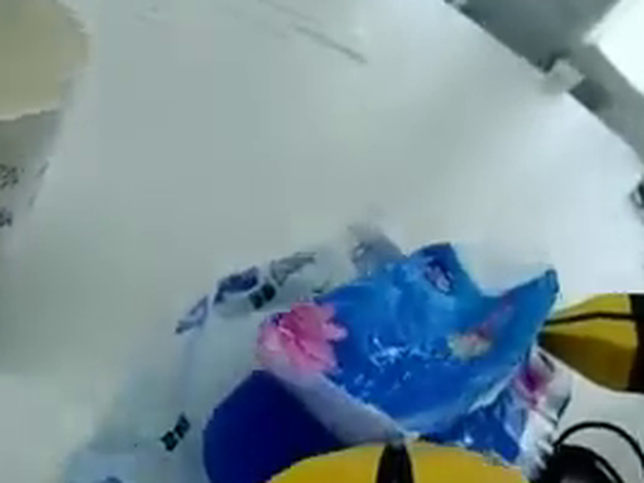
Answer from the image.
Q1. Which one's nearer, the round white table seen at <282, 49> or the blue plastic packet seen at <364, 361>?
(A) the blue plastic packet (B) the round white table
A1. A

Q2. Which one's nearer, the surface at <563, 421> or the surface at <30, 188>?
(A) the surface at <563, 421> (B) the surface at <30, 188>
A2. B

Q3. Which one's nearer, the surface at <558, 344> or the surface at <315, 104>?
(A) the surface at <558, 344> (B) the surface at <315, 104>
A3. A

